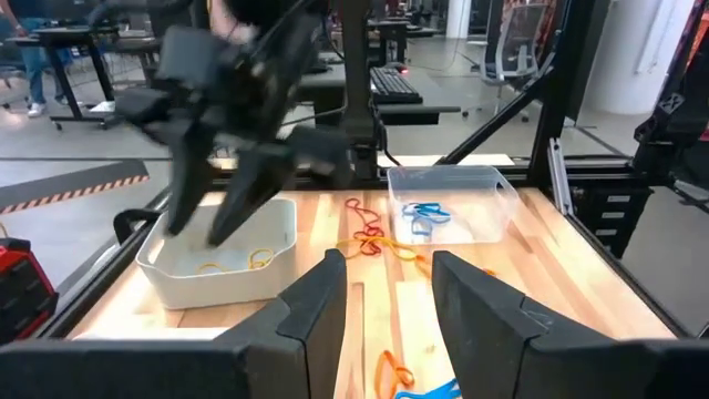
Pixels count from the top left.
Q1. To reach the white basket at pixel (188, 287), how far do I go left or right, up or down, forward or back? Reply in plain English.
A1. For the jaws to reach the white basket at pixel (188, 287), they need to travel 0.220 m left, 0.194 m down and 0.282 m forward.

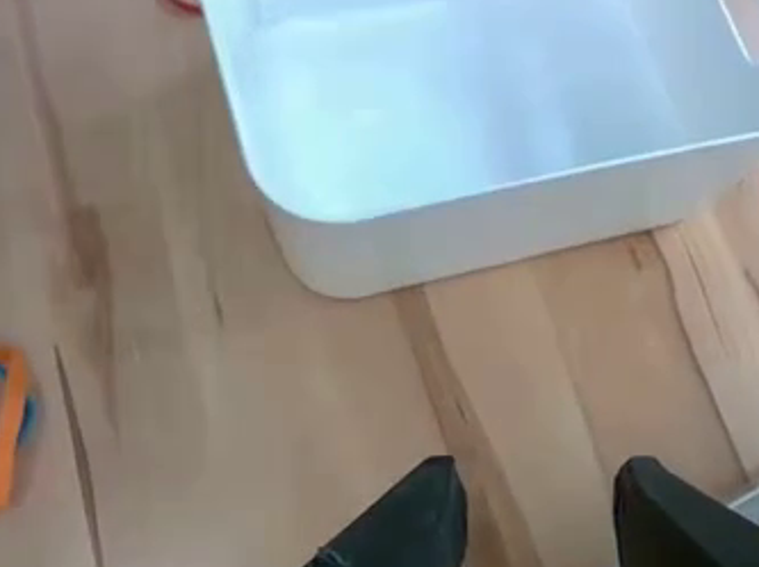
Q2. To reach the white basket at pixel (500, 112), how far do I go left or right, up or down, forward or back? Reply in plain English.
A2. For the jaws to reach the white basket at pixel (500, 112), they need to travel 0.004 m left, 0.047 m up and 0.233 m forward.

